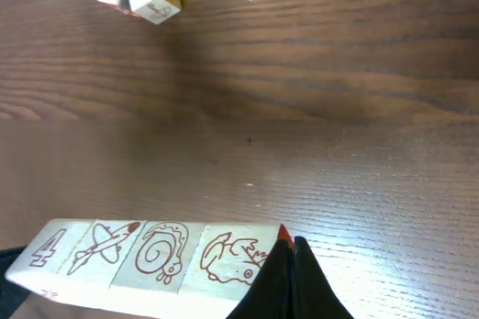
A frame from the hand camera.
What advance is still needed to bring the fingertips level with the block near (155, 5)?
8.1 inches.
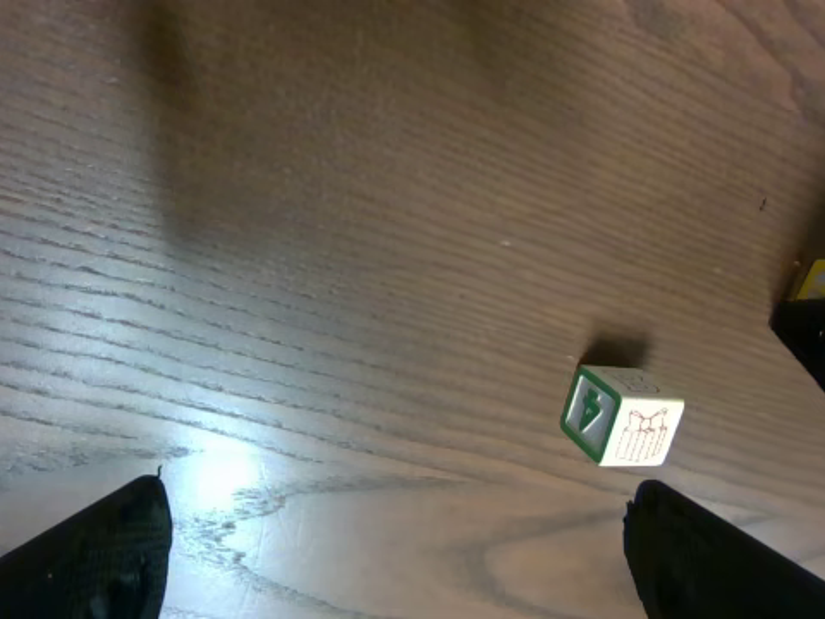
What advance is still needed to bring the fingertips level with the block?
3.7 inches.
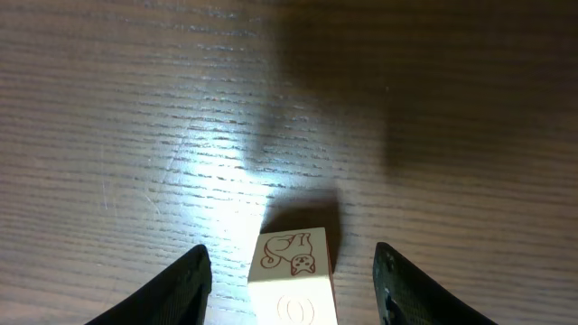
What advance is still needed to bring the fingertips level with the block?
0.3 inches.
